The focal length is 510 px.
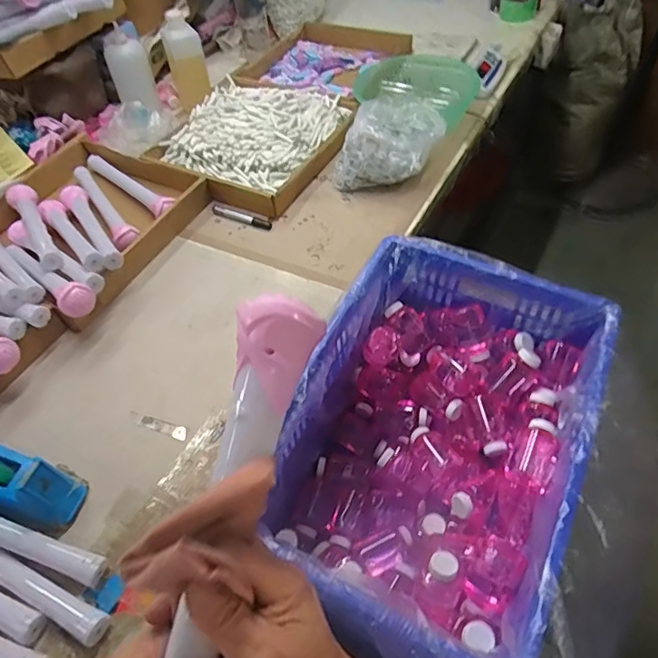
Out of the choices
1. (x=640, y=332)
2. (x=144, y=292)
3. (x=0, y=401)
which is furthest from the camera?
(x=640, y=332)

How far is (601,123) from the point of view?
80.57 inches

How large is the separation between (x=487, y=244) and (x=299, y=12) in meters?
1.01

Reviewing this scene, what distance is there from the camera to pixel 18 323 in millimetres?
812

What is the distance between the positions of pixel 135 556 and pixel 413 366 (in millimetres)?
662

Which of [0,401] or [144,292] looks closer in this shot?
[0,401]

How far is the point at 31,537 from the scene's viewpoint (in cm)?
63.5

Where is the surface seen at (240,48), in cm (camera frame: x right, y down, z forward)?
(-27.0, -85.6, 155.6)

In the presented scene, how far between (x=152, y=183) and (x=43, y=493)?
0.73m

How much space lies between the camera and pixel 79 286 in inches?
31.59

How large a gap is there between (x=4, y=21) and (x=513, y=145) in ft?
5.64

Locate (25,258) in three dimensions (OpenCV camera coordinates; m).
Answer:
(-0.616, -0.143, 1.036)

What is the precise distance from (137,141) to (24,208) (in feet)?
1.15

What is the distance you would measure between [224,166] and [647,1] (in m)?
1.82

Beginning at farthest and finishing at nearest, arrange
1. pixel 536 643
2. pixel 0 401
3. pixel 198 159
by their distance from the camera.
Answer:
pixel 198 159 → pixel 0 401 → pixel 536 643

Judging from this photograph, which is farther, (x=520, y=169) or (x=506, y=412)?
(x=520, y=169)

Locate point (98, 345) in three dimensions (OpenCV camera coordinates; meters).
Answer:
(-0.393, 0.029, 0.869)

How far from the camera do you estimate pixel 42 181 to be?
45.23 inches

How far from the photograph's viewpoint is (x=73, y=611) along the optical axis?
59.9cm

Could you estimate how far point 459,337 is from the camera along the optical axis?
82.1 cm

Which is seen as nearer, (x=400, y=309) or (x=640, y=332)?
(x=400, y=309)

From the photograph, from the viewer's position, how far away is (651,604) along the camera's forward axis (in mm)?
1246

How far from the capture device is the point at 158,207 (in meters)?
1.02
